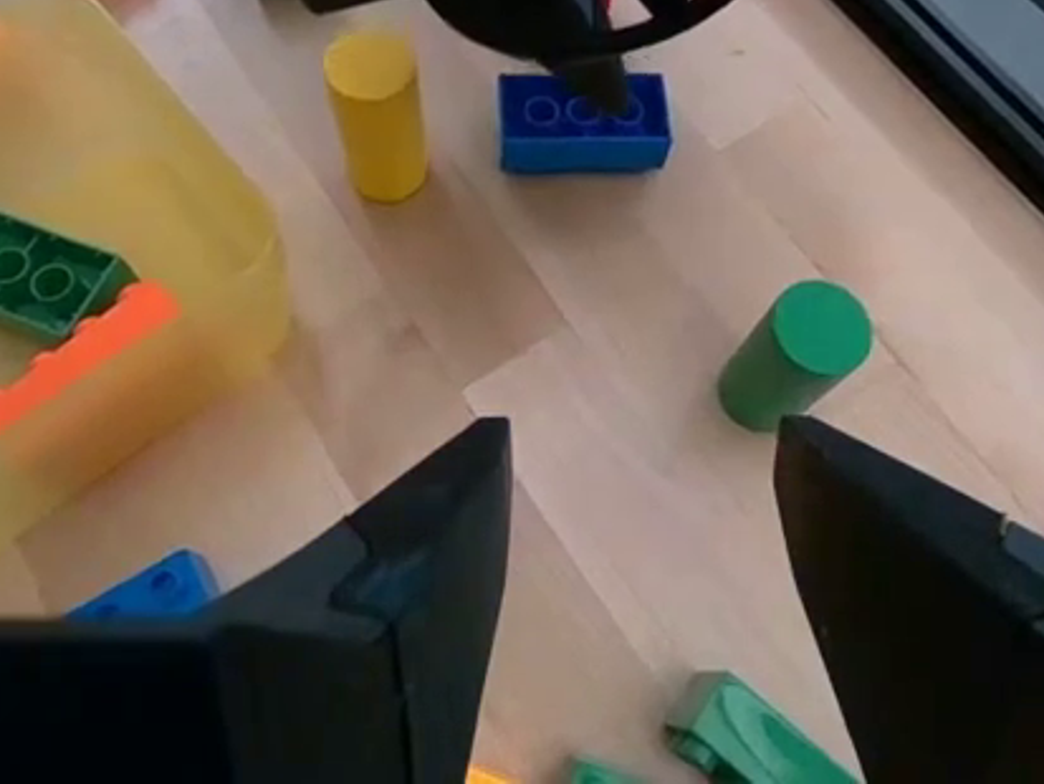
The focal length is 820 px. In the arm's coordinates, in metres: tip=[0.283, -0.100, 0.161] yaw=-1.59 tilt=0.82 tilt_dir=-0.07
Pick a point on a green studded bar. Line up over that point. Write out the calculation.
Green studded bar: at (6, 266)
Spot straight below the gripper: (569, 621)
Gap right in the image ≈ -0.187 m
Gap up in the image ≈ 0.103 m
Image right, in the arm's axes = (cos(yaw), sin(yaw)) = (cos(-1.59), sin(-1.59)) = (-0.019, -1.000)
Image up, in the arm's axes = (-sin(yaw), cos(yaw)) = (1.000, -0.019)
Move = gap right × image right + gap up × image up = -0.187 × (-0.019, -1.000) + 0.103 × (1.000, -0.019) = (0.107, 0.185) m
New position = tip + move = (0.283, -0.100) + (0.107, 0.185) = (0.390, 0.085) m
Distance to move = √(0.107² + 0.185²) = 0.214 m
Lined up already (within 0.02 m)? 0.214 ≥ 0.02, so no
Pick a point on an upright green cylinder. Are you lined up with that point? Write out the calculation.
Upright green cylinder: at (795, 355)
Spot straight below the gripper: (569, 621)
Gap right in the image ≈ 0.061 m
Gap up in the image ≈ 0.066 m
Image right, in the arm's axes = (cos(yaw), sin(yaw)) = (cos(-1.59), sin(-1.59)) = (-0.019, -1.000)
Image up, in the arm's axes = (-sin(yaw), cos(yaw)) = (1.000, -0.019)
Move = gap right × image right + gap up × image up = 0.061 × (-0.019, -1.000) + 0.066 × (1.000, -0.019) = (0.065, -0.062) m
New position = tip + move = (0.283, -0.100) + (0.065, -0.062) = (0.348, -0.162) m
Distance to move = √(0.065² + (-0.062)²) = 0.090 m
Lined up (within 0.02 m)? 0.090 ≥ 0.02, so no
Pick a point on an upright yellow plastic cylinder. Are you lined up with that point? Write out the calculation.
Upright yellow plastic cylinder: at (377, 115)
Spot straight below the gripper: (569, 621)
Gap right in the image ≈ -0.066 m
Gap up in the image ≈ 0.147 m
Image right, in the arm's axes = (cos(yaw), sin(yaw)) = (cos(-1.59), sin(-1.59)) = (-0.019, -1.000)
Image up, in the arm's axes = (-sin(yaw), cos(yaw)) = (1.000, -0.019)
Move = gap right × image right + gap up × image up = -0.066 × (-0.019, -1.000) + 0.147 × (1.000, -0.019) = (0.148, 0.063) m
New position = tip + move = (0.283, -0.100) + (0.148, 0.063) = (0.431, -0.037) m
Distance to move = √(0.148² + 0.063²) = 0.161 m
Lined up (within 0.02 m)? 0.161 ≥ 0.02, so no
